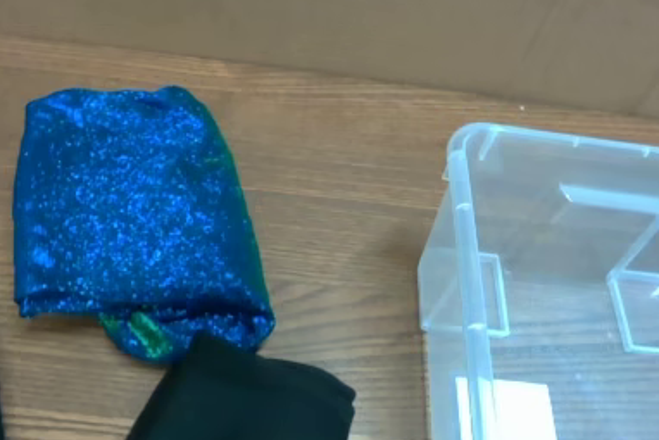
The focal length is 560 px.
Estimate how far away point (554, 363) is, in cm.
44.0
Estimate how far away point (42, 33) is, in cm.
56.0
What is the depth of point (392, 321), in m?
0.445
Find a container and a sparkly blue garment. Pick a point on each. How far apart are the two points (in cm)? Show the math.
Container: pixel (635, 263), depth ~ 47.1 cm
Sparkly blue garment: pixel (133, 235), depth ~ 38.8 cm
Offset across the image ~ 40.0 cm
Depth offset = 47.1 - 38.8 = 8.3 cm
Distance = sqrt(offset across the image**2 + depth offset**2) = sqrt(40.0**2 + 8.3**2) = 40.9 cm
